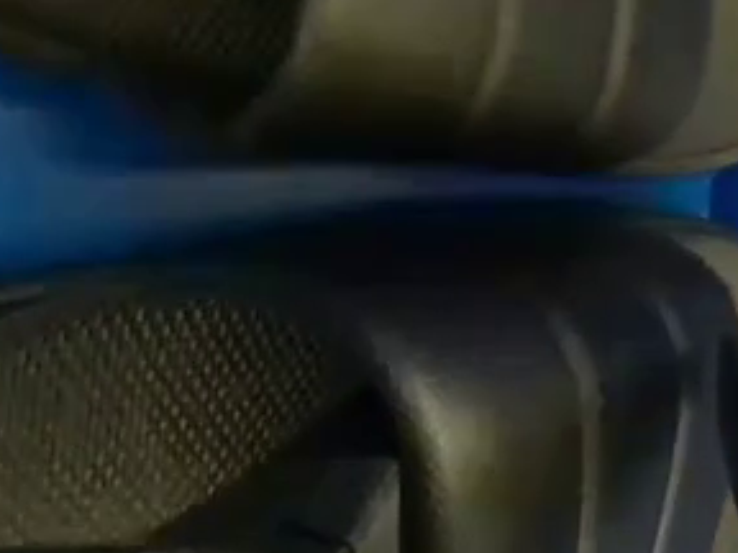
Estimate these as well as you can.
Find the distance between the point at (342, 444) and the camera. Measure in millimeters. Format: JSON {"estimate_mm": 77}
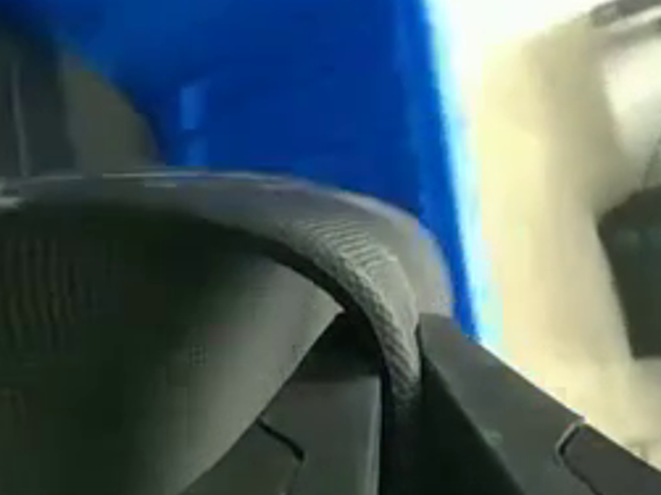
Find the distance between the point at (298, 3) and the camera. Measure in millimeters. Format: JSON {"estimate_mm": 365}
